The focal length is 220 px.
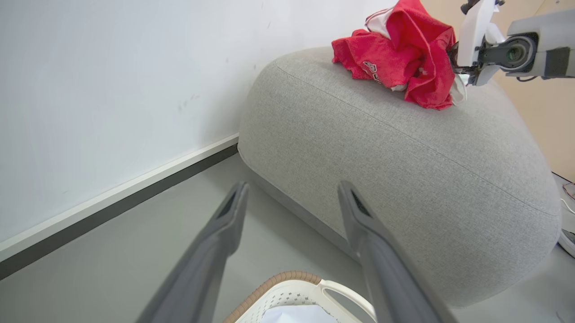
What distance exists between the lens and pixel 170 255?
1.398 ft

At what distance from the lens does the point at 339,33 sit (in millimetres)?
790

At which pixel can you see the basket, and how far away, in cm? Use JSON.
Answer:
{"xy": [291, 286], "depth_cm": 31.0}

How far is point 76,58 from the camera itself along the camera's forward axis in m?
0.274

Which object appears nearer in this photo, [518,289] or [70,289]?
[70,289]

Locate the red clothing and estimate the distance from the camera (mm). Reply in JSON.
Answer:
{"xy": [395, 54], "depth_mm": 318}

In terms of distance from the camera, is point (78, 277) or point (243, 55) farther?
point (243, 55)

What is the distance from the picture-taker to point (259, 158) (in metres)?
0.470

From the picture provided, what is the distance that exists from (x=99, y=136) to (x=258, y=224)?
0.354 m

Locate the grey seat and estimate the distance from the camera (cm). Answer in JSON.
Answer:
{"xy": [404, 171], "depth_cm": 31.4}

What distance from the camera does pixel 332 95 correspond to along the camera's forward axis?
0.358 m

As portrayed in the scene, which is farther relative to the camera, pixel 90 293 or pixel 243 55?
pixel 243 55

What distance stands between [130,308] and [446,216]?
0.509 meters

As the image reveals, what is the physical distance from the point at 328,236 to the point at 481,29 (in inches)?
16.21

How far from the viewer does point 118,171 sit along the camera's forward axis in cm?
41.4

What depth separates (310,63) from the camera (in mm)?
402

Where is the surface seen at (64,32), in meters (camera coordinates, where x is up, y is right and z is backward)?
(0.171, -0.275, -0.250)

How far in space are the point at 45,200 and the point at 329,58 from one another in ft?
1.796

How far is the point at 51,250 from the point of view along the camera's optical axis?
375 millimetres

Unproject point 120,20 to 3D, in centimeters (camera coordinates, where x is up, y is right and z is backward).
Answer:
(20.9, -23.3, -29.0)
